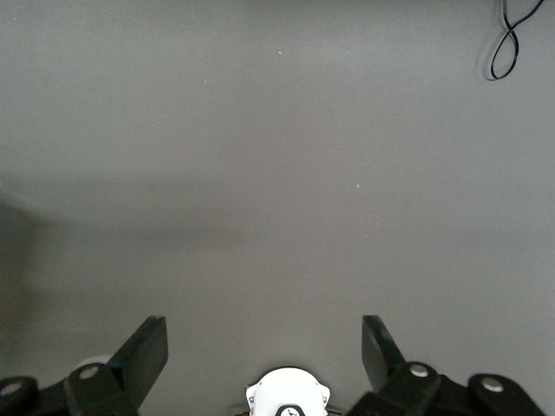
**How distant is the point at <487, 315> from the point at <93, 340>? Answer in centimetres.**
84

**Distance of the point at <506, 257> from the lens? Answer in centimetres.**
66

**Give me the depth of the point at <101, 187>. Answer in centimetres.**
59

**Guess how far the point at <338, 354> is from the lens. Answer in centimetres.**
73

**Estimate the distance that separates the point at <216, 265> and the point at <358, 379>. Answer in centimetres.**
42

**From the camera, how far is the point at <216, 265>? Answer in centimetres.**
65

